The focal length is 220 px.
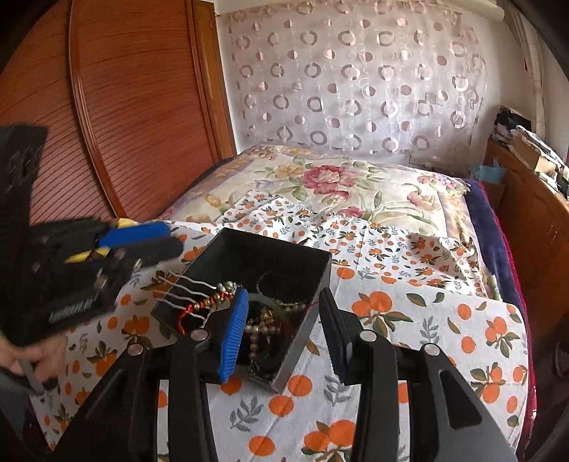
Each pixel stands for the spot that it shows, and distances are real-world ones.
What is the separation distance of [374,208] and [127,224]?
0.86m

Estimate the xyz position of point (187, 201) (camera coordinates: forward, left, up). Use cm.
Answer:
(84.5, 39.8, 15.9)

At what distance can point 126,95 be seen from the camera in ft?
1.93

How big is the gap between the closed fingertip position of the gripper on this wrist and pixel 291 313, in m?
0.06

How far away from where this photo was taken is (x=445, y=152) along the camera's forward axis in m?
1.39

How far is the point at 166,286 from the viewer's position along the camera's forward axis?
261mm

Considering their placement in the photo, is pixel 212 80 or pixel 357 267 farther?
pixel 212 80

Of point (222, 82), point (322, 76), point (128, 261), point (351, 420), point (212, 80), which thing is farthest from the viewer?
point (222, 82)

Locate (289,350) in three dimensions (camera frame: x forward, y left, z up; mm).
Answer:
(136, -4, -75)

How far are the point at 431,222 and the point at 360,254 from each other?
14.03 inches

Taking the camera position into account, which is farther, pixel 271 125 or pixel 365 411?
pixel 271 125

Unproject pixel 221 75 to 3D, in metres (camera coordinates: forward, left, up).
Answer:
(1.649, 0.611, 1.618)

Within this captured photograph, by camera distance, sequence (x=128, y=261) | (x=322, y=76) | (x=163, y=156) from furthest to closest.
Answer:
1. (x=322, y=76)
2. (x=163, y=156)
3. (x=128, y=261)

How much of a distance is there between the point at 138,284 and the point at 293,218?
566mm

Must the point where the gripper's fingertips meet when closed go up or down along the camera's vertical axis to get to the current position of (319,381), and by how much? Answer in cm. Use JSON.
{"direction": "down", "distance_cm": 8.7}

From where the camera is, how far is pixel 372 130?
5.269 feet

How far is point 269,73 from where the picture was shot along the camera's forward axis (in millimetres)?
1565

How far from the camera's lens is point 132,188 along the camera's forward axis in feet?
2.54

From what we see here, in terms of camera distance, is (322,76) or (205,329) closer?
(205,329)

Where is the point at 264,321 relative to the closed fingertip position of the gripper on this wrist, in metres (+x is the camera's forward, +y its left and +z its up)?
(0.050, 0.017, -0.034)

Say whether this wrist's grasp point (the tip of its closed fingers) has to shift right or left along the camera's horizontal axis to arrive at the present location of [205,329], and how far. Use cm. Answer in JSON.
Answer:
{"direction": "left", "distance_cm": 3.2}

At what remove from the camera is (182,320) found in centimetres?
17.2

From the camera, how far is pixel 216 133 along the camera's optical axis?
1.18 m

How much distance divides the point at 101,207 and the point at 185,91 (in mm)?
723

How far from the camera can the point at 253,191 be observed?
95.9 cm

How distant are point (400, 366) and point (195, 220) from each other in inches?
31.34

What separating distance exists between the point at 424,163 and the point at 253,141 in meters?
1.69
